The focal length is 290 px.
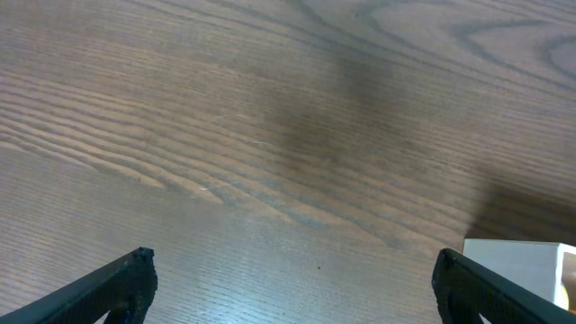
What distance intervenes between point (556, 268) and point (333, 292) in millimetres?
163

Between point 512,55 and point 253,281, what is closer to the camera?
point 253,281

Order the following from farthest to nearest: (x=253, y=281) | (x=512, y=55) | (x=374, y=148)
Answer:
(x=512, y=55) → (x=374, y=148) → (x=253, y=281)

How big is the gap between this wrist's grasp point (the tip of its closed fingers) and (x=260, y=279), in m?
0.193

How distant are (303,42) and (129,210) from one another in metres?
0.255

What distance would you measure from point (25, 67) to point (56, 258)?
0.218 metres

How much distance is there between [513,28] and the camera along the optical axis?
329mm

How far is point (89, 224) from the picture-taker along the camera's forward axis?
0.934 ft

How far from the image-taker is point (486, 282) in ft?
0.232

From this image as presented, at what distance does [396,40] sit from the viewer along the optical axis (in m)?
0.328

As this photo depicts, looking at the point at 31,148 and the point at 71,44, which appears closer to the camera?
the point at 31,148

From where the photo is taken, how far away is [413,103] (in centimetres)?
31.0

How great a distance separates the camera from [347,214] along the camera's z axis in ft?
0.932

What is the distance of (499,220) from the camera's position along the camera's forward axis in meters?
0.281

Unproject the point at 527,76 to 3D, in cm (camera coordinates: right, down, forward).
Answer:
(26.0, -9.4, 31.6)

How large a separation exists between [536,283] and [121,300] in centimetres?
23.6

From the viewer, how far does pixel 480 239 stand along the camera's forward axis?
0.838 ft

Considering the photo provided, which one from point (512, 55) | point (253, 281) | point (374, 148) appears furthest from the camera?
point (512, 55)

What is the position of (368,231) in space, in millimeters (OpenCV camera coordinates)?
(75, 67, 280)

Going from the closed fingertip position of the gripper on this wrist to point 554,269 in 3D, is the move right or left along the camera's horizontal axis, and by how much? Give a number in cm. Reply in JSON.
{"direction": "right", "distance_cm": 16.2}

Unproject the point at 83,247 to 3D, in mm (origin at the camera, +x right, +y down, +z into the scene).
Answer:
(-200, 82, 280)

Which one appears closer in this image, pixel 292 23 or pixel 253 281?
pixel 253 281

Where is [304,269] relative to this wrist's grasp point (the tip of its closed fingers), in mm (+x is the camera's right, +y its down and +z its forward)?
(15, 66, 178)

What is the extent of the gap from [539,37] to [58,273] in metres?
0.561

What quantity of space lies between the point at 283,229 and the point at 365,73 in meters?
0.189

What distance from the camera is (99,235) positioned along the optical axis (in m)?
0.282

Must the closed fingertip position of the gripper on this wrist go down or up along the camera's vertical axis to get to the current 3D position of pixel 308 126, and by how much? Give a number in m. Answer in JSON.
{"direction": "up", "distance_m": 0.071}
